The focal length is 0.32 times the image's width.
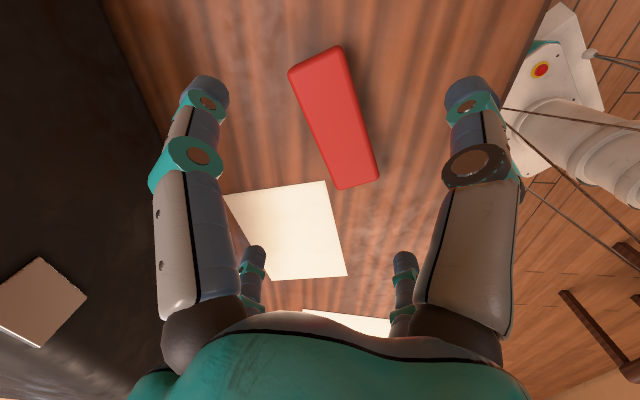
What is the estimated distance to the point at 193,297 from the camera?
43 millimetres

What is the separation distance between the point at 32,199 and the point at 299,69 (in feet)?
0.914

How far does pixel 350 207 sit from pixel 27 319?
0.397m

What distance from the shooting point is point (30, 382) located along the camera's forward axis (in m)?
0.248

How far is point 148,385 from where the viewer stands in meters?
0.043

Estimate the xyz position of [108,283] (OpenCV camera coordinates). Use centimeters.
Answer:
(-25.3, 10.0, 26.9)

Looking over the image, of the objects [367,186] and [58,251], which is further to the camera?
[367,186]

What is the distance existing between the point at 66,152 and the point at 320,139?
0.870 feet

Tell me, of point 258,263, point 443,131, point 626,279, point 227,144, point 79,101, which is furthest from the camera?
point 626,279

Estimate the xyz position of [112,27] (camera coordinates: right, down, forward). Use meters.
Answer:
(-0.245, -0.204, 0.266)

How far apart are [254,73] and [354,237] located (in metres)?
0.341

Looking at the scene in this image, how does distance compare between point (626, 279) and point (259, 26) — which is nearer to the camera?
point (259, 26)

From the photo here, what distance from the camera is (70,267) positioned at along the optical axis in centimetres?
22.9

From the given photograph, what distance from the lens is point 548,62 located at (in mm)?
691

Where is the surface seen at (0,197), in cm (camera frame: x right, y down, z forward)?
(-25.5, -0.2, 17.9)

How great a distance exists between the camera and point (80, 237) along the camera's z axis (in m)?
0.237

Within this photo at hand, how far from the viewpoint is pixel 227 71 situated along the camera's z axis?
300 mm

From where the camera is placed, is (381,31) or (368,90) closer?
(381,31)

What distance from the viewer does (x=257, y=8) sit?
0.846 ft

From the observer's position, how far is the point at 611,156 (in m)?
0.530

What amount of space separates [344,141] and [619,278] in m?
2.566

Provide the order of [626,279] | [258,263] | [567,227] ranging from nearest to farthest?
[258,263] < [567,227] < [626,279]

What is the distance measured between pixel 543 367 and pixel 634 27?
3493 millimetres
